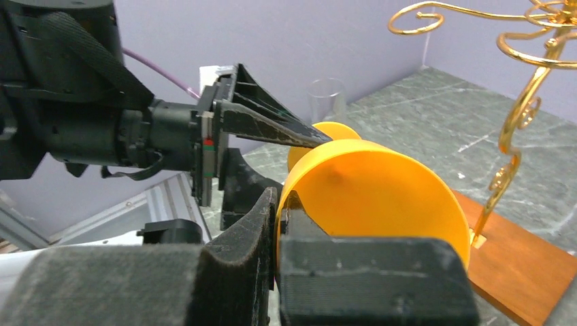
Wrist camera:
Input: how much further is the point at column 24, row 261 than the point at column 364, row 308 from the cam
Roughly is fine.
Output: 28 cm, approximately.
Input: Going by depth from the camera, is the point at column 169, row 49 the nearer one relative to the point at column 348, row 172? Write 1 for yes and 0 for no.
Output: 0
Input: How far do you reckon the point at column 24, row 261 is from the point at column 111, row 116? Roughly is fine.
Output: The distance is about 23 cm.
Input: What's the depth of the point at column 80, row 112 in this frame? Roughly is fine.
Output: The point at column 80, row 112 sits about 21 cm away.
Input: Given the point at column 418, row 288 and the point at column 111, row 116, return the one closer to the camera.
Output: The nearer one is the point at column 418, row 288.
